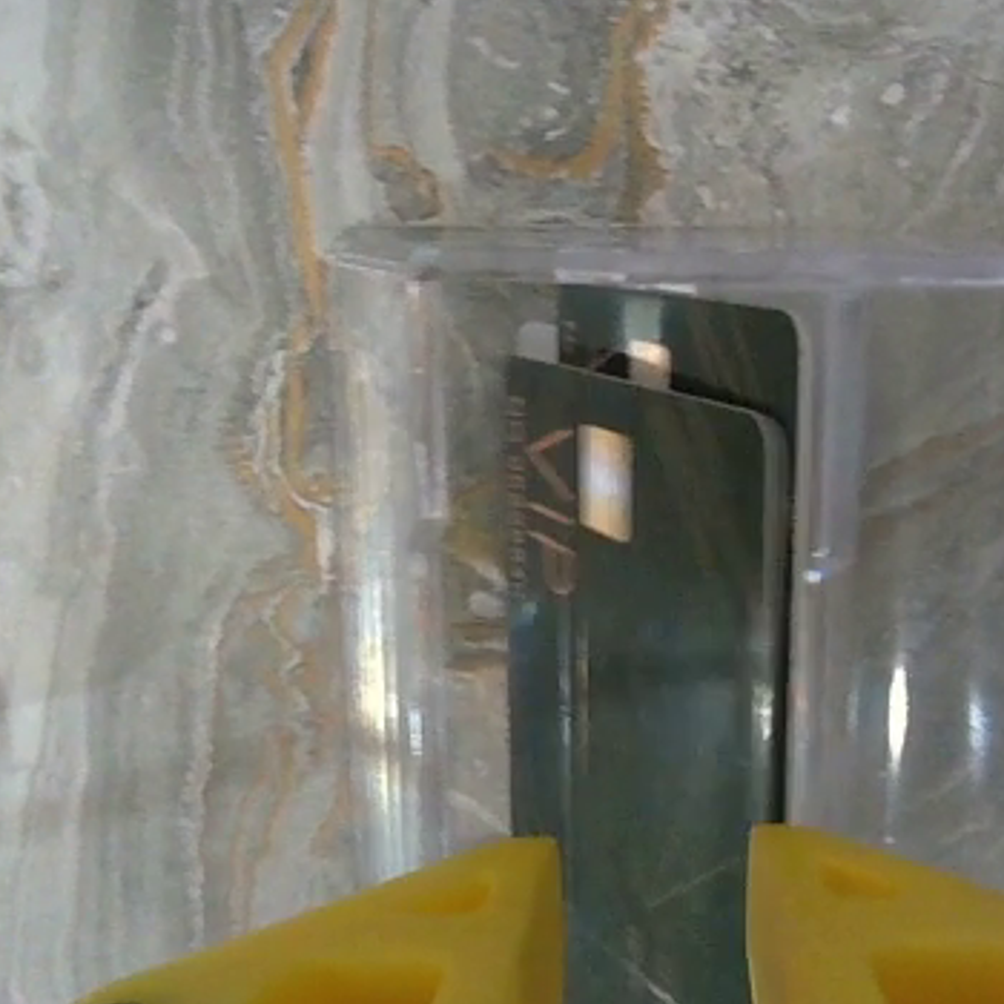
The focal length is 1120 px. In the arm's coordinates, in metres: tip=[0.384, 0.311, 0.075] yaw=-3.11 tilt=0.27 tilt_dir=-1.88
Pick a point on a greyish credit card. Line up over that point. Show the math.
Greyish credit card: at (666, 666)
Where the gripper would land: (632, 763)
Offset right in the picture ≈ 0.003 m
Offset up in the picture ≈ 0.011 m
Picture right, in the arm's axes = (cos(yaw), sin(yaw)) = (cos(-3.11), sin(-3.11)) = (-1.000, -0.032)
Picture up, in the arm's axes = (-sin(yaw), cos(yaw)) = (0.032, -1.000)
Move = offset right × picture right + offset up × picture up = 0.003 × (-1.000, -0.032) + 0.011 × (0.032, -1.000) = (-0.003, -0.011) m
Goal = tip + move = (0.384, 0.311) + (-0.003, -0.011) = (0.381, 0.300) m
Length of the move = √((-0.003)² + (-0.011)²) = 0.011 m
Lined up to begin with (within 0.02 m)? 0.011 < 0.02, so yes
